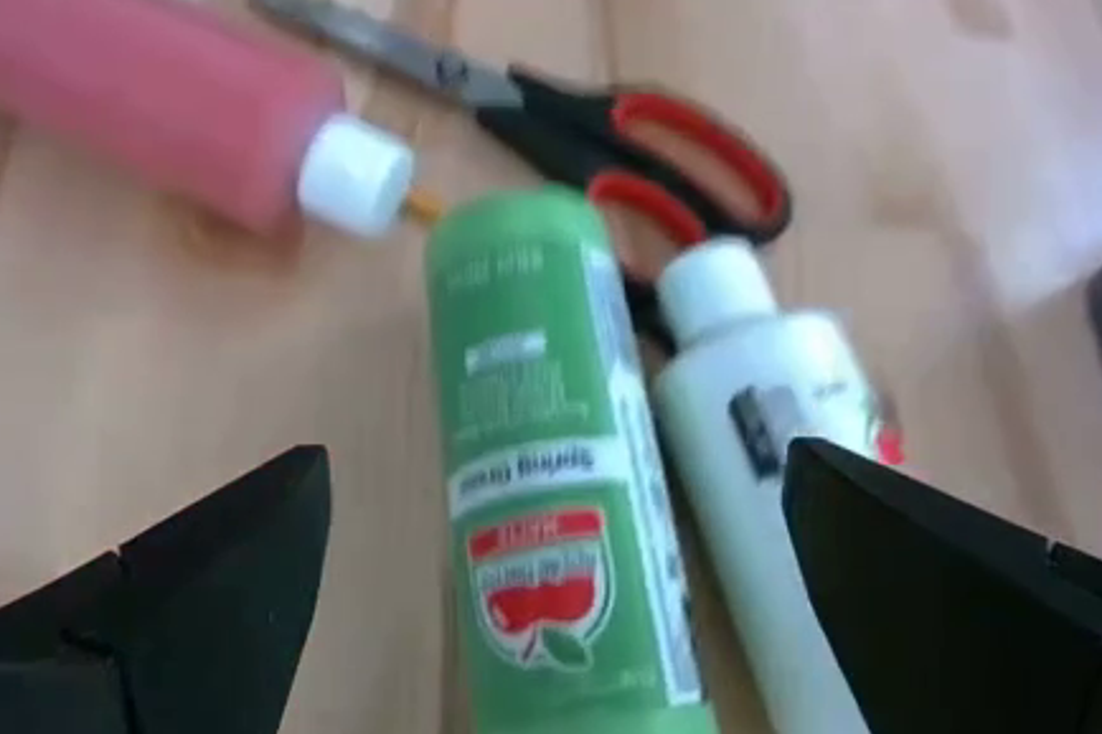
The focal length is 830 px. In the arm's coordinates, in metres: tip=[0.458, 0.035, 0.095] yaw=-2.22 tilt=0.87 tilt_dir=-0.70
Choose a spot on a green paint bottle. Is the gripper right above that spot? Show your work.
Green paint bottle: pixel (595, 725)
Spot straight below the gripper: (531, 592)
Offset right in the picture ≈ 0.012 m
Offset up in the picture ≈ -0.024 m
Picture right, in the arm's axes = (cos(yaw), sin(yaw)) = (cos(-2.22), sin(-2.22)) = (-0.605, -0.797)
Picture up, in the arm's axes = (-sin(yaw), cos(yaw)) = (0.797, -0.605)
Move = offset right × picture right + offset up × picture up = 0.012 × (-0.605, -0.797) + (-0.024) × (0.797, -0.605) = (-0.026, 0.005) m
New position = tip + move = (0.458, 0.035) + (-0.026, 0.005) = (0.432, 0.040) m
Length of the move = √((-0.026)² + 0.005²) = 0.026 m
Lined up (within 0.02 m)? 0.026 ≥ 0.02, so no
